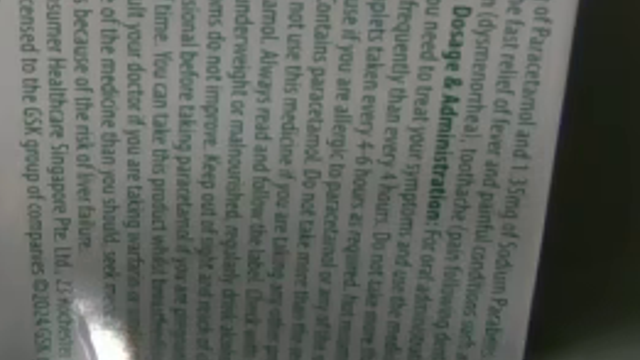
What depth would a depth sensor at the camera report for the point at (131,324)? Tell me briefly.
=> Depth: 7.2 cm.
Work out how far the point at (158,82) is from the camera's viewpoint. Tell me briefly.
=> About 6.3 cm from the camera.
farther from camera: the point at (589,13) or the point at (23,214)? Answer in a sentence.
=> The point at (589,13) is deeper.
